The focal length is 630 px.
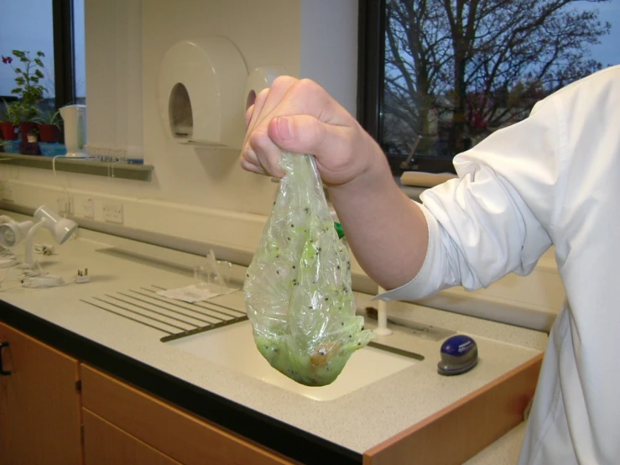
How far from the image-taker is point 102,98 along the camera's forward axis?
2586 mm

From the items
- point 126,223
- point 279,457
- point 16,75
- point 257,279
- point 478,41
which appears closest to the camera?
point 257,279

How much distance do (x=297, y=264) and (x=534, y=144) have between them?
0.33 m

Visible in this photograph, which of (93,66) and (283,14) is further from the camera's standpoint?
(93,66)

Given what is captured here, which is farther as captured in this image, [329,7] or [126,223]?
[126,223]

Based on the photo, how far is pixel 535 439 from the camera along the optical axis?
83 cm

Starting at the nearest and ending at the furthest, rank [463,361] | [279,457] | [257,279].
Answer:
1. [257,279]
2. [279,457]
3. [463,361]

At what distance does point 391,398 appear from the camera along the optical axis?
43.5 inches

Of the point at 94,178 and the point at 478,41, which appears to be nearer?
the point at 478,41

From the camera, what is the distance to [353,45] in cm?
196

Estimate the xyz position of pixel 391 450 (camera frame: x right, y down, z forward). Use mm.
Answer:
(121, 323, 928)

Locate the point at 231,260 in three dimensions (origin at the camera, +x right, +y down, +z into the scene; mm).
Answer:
(-268, 96, 2125)

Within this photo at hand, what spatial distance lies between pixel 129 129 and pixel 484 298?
1.57 metres

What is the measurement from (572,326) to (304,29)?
127cm

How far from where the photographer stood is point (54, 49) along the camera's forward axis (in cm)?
340

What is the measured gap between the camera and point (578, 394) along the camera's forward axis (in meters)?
0.76

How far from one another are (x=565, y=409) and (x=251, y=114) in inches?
20.8

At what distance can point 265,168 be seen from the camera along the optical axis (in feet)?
2.27

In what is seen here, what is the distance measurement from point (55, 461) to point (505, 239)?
136 cm

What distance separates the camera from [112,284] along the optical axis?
6.29 feet

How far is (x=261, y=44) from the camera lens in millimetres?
1889

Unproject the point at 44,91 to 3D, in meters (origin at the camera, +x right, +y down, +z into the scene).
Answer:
(-1.46, -0.78, 3.43)

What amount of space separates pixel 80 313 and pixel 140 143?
38.8 inches
